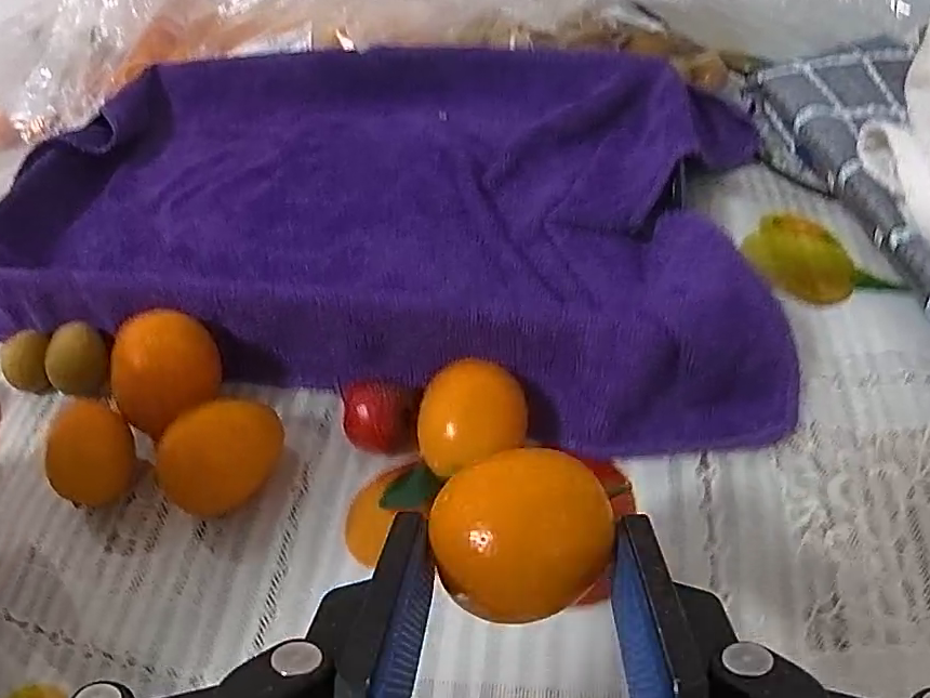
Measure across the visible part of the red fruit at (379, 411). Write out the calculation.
Real span ~ 2.1 cm
Edges: (379, 381), (379, 452)
Apparent span = 452 - 381 = 71 px
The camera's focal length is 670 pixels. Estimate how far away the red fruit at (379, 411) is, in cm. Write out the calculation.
Distance from the camera = focal length * real span / apparent span = 670 * 2.1 / 71 = 19.8 cm
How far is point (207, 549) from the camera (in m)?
0.179
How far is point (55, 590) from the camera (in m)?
0.166
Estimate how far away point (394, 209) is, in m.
0.281
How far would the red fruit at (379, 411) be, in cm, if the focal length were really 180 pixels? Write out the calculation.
Distance from the camera = focal length * real span / apparent span = 180 * 2.1 / 71 = 5.3 cm
